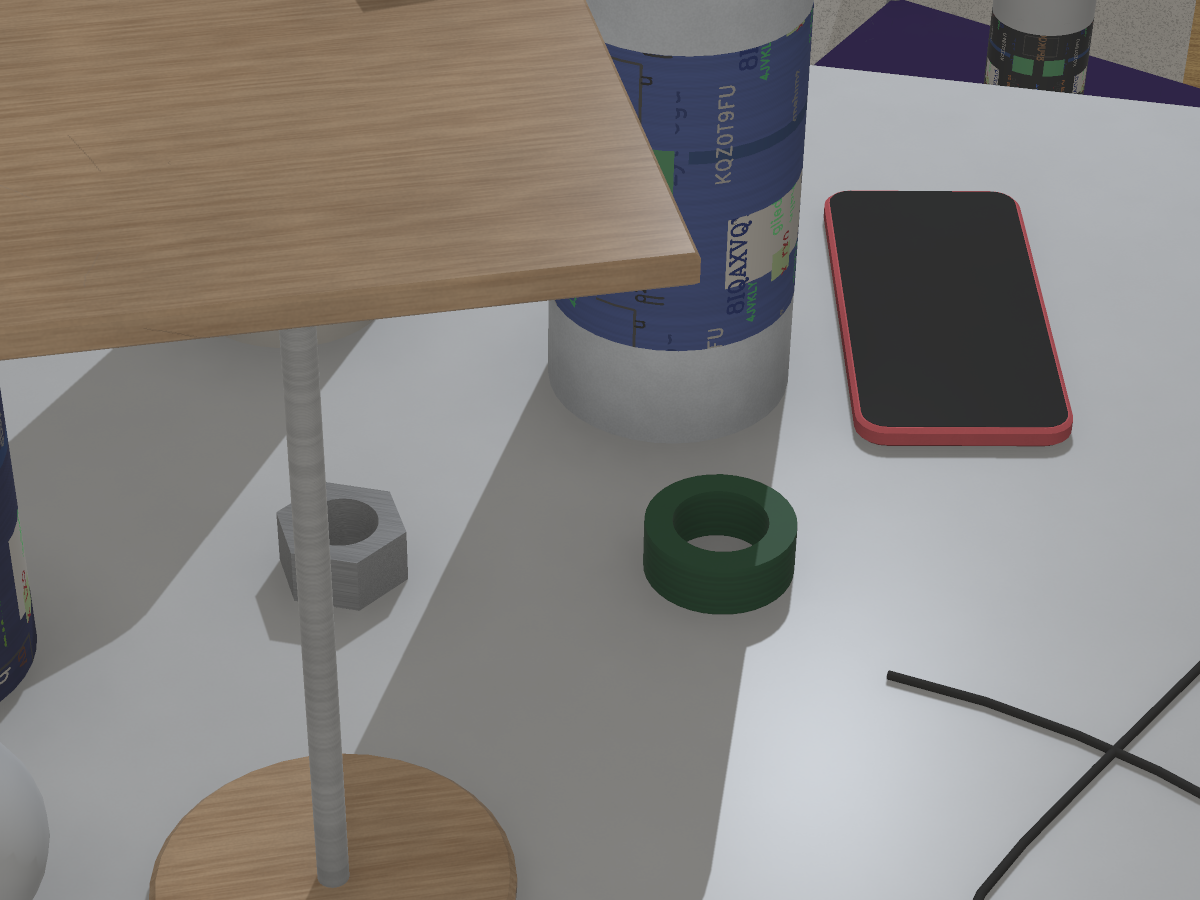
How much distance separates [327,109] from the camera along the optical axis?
1.989ft

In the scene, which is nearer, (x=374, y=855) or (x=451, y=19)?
(x=451, y=19)

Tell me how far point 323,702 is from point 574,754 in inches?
4.84

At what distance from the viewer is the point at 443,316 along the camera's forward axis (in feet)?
3.36

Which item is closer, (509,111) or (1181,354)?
(509,111)

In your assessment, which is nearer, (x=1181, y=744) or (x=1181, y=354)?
(x=1181, y=744)

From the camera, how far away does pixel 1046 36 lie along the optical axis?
1.72m

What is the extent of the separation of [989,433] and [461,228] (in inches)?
16.77

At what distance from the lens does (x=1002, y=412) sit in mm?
965

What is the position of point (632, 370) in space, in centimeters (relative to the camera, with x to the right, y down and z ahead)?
(1.1, -2.8, 94.5)

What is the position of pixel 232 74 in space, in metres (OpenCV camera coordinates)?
(-0.084, -0.085, 0.618)

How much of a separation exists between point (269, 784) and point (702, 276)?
23.4 centimetres

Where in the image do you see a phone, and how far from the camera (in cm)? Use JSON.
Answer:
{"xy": [943, 321], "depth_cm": 101.0}

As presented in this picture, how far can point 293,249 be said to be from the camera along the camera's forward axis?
561 millimetres

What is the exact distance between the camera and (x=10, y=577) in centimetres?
82.7

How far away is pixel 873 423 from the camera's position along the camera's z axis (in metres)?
0.96

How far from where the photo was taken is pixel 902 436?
95.8 centimetres

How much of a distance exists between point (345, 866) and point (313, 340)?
7.21 inches
